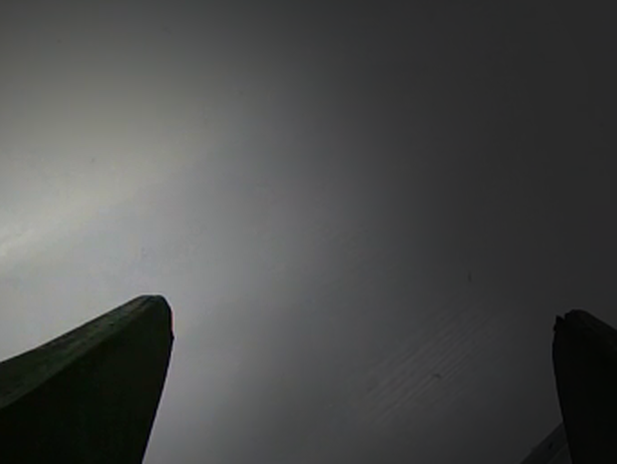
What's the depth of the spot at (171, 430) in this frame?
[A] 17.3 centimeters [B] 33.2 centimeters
[B] 33.2 centimeters
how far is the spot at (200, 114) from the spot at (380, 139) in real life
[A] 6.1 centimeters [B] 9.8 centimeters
[B] 9.8 centimeters
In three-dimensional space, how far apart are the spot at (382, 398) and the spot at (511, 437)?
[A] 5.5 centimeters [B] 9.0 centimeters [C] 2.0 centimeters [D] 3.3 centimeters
[B] 9.0 centimeters
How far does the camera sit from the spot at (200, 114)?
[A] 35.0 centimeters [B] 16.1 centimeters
[A] 35.0 centimeters
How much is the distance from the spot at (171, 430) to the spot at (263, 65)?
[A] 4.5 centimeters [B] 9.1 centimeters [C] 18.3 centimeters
[C] 18.3 centimeters
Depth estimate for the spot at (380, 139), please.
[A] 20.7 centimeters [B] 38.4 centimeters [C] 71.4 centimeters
[B] 38.4 centimeters
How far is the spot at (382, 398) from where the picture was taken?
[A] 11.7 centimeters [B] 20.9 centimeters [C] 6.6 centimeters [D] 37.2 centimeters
[D] 37.2 centimeters
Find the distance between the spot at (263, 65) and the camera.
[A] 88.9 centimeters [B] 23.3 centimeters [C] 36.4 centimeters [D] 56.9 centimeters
[C] 36.4 centimeters
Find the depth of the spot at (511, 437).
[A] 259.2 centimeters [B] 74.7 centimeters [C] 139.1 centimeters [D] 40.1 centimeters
[D] 40.1 centimeters
